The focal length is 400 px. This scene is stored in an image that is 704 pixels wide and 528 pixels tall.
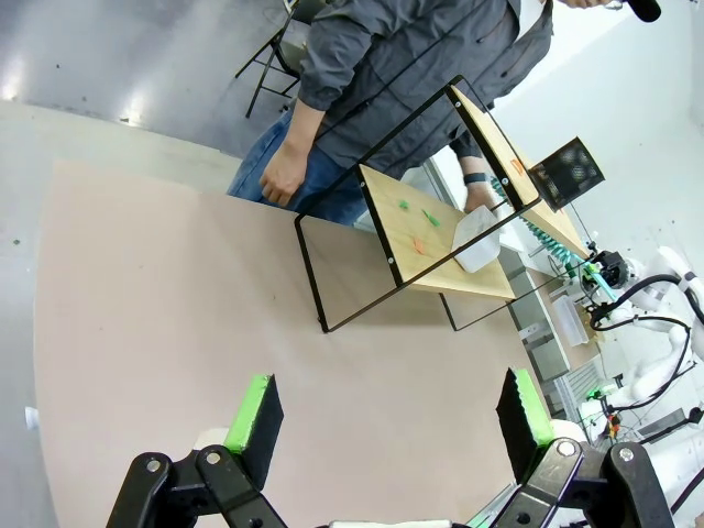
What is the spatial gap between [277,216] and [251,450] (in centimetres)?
61.0

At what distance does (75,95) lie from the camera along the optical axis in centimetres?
153.0

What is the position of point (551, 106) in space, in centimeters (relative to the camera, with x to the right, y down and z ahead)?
(118.1, -110.1, 208.6)

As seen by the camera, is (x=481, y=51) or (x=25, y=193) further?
(x=25, y=193)

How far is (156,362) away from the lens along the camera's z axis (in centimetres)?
40.1

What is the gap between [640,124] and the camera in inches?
83.98

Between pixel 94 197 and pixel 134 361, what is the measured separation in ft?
0.766

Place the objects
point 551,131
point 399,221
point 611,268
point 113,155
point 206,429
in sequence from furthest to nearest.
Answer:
point 551,131
point 113,155
point 611,268
point 399,221
point 206,429

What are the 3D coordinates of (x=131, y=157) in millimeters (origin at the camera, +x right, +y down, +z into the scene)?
(-1112, -617, 1646)

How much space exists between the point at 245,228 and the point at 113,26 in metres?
2.642

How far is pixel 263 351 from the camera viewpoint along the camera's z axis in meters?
0.512

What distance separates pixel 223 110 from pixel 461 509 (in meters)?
2.526

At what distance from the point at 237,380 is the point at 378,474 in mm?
246

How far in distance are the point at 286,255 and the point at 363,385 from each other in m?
0.243

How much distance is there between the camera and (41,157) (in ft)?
4.169

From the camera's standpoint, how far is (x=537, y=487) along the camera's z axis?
0.081 meters

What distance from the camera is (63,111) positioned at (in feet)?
4.734

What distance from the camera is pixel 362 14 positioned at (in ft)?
1.664

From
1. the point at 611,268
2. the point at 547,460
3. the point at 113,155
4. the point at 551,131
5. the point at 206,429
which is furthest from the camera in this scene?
the point at 551,131

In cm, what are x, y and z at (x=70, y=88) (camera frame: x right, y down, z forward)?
(-153.9, -104.4, 152.6)

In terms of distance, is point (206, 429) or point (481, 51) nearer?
point (206, 429)

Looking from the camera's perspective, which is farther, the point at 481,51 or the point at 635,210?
the point at 635,210

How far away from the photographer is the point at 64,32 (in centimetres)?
161.4
